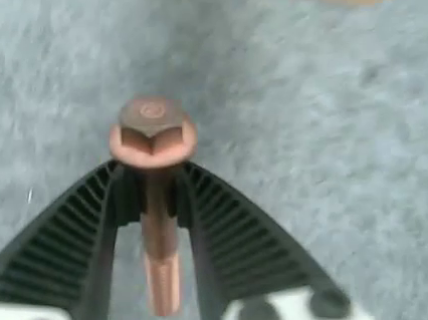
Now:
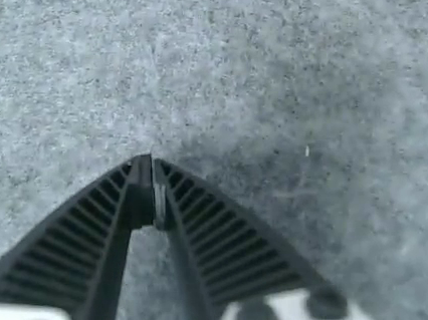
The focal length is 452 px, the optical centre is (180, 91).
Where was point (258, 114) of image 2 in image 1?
[0, 156]
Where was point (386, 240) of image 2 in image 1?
hidden
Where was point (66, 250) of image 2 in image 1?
on the gripper
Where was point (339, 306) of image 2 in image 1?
on the gripper
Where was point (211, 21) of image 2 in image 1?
out of view
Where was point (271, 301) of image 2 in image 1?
on the gripper
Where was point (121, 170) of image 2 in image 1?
on the gripper
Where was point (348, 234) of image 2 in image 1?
hidden
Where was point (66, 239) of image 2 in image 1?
on the gripper
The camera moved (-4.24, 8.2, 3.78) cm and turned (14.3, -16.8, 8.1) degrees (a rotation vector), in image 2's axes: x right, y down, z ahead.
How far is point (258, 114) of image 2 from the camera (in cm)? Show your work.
In image 1: (0, 156)
Lens distortion: small
With the camera's turn undone = (0, 156) rotated by (-14.3, 16.8, -8.1) degrees = (153, 286)
Shift in y = 286 - 114 = 172 px
Pixels from centre = 286 - 91 = 195 px
Depth = (focal length × move down - pixels from centre × move ahead) / shift = (452 × 8.2 - 195 × 3.78) / 172 = (3706.4 - 737.1) / 172 = 2969.3 / 172 = 17.3 cm
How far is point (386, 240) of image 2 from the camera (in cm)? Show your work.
In image 1: hidden, so can't triangulate
Depth by eye ≈ 15.5 cm
